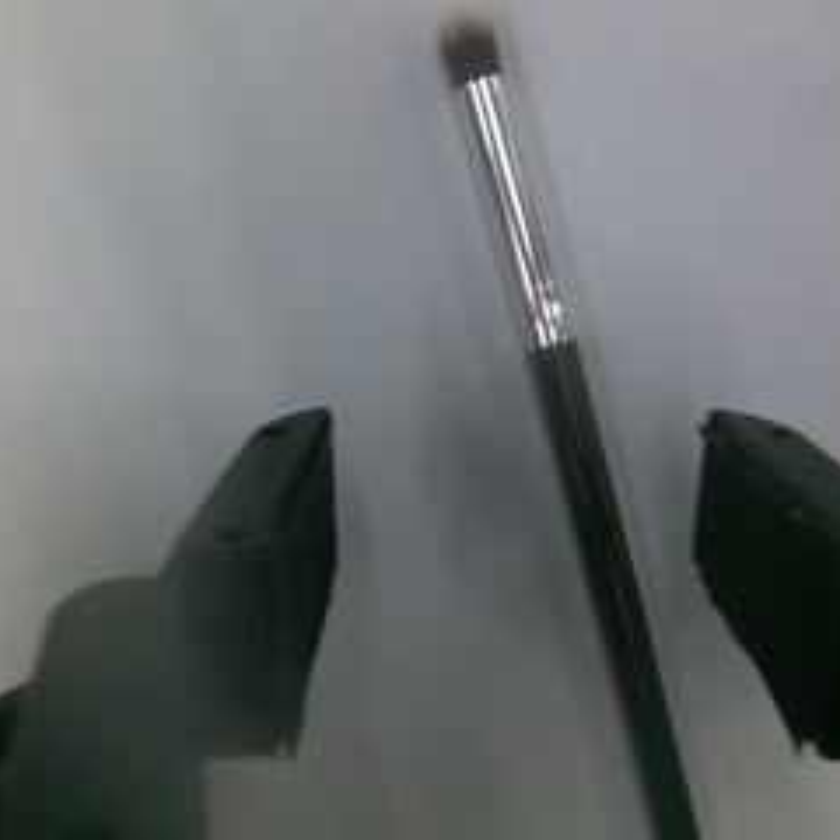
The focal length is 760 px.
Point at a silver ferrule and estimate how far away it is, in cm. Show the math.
Pixel: (481, 96)
Endpoints: (476, 83), (548, 343)
Apparent size = √((548 − 476)² + (343 − 83)²) = 270 px
True size ≈ 4.1 cm
Distance from the camera = focal length × true size / apparent size = 760 × 4.1 / 270 = 11.5 cm
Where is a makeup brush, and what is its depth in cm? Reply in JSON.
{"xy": [470, 43], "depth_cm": 11.2}
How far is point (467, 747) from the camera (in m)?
0.13
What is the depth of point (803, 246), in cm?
11.6
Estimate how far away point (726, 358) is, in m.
0.12
